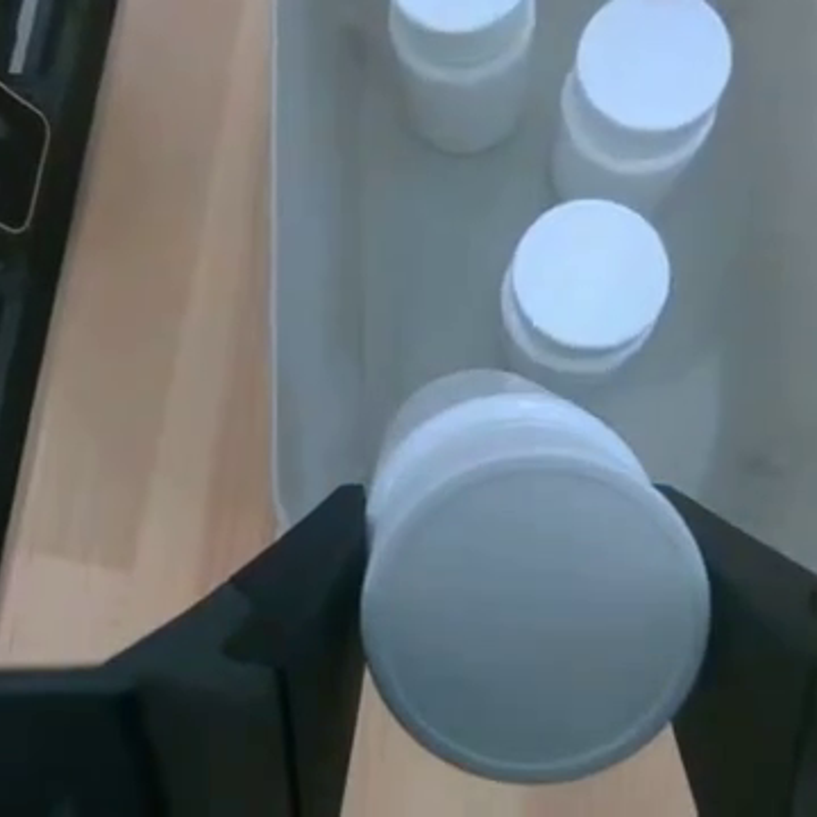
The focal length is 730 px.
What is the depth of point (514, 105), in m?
0.226
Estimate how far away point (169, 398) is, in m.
0.254
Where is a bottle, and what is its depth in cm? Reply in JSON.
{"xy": [459, 37], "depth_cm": 17.7}
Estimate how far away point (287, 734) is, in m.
0.067
